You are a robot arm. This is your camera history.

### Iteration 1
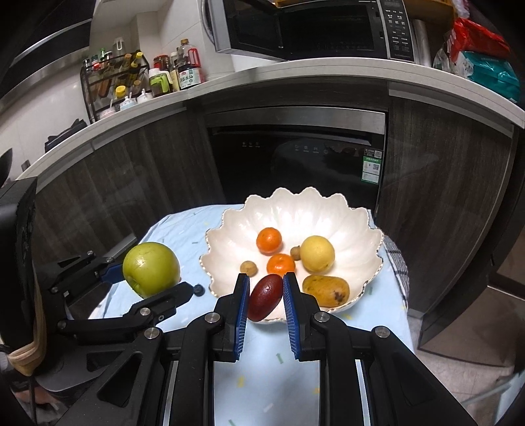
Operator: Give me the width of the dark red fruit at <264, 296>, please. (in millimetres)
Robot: 18 millimetres

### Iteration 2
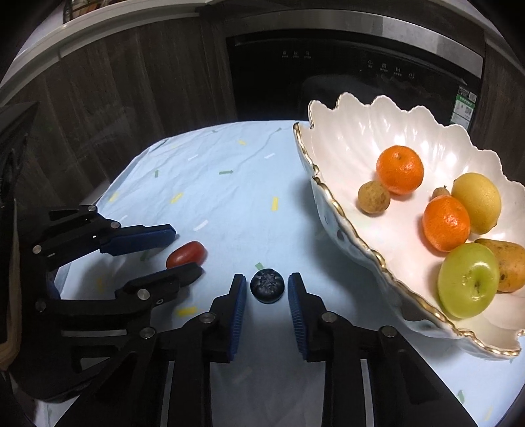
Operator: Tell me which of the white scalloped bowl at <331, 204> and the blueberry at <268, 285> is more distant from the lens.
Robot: the blueberry
